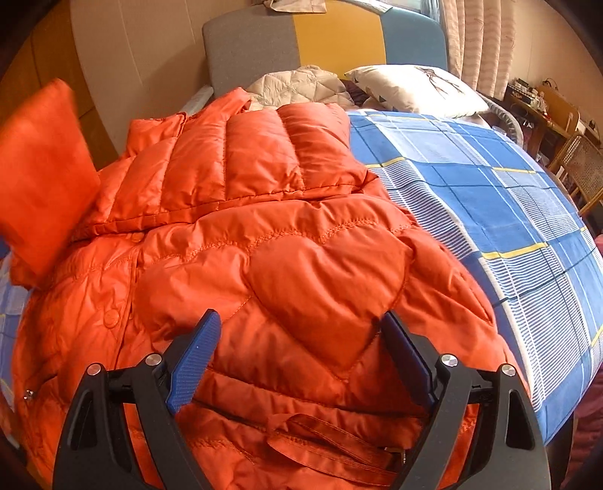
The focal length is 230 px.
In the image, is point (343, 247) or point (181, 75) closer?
point (343, 247)

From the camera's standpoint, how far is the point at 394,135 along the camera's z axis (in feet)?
1.01

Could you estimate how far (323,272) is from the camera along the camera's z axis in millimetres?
136

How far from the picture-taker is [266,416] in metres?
0.10

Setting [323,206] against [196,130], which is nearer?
[323,206]

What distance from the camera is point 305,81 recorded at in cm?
65.5

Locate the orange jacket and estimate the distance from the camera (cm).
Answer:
(286, 264), 14.3 cm

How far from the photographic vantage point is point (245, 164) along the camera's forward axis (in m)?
0.20

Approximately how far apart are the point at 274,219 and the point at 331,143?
0.11 metres

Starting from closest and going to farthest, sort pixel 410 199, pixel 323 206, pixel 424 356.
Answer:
1. pixel 424 356
2. pixel 323 206
3. pixel 410 199

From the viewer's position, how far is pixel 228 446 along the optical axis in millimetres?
84

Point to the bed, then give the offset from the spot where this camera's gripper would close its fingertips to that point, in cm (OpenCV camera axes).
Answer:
[490, 196], offset (25.0, -11.2, 9.6)

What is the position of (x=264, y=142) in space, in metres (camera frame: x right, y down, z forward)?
(-0.037, -0.112, 0.214)

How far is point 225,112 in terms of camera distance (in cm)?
30.6

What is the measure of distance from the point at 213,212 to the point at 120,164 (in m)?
0.21

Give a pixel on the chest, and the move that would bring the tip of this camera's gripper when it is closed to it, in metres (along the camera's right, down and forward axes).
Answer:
[233, 162], offset (-0.064, -0.122, 0.073)

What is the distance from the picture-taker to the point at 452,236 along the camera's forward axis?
18.6cm

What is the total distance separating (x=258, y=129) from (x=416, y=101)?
559mm

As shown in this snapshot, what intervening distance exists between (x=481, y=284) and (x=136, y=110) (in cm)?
168.7

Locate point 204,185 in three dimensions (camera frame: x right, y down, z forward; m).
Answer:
(-0.088, -0.061, 0.194)
